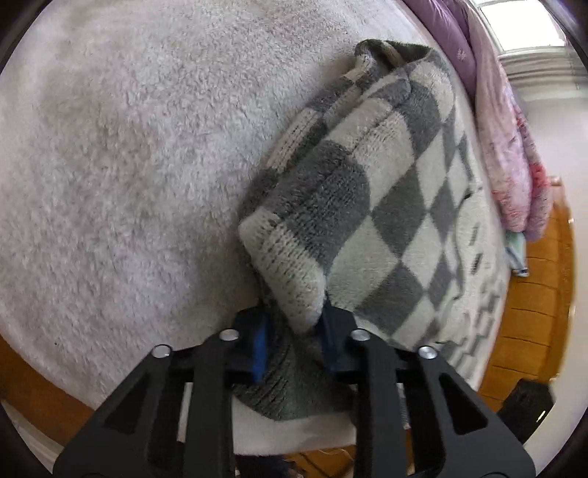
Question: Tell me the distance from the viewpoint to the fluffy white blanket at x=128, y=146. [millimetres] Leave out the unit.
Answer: 79

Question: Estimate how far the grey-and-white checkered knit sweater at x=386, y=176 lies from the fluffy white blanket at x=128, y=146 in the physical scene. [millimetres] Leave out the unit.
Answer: 136

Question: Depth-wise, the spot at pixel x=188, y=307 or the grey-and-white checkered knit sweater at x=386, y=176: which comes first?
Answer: spot at pixel x=188, y=307

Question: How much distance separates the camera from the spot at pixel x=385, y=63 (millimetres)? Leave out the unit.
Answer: 150

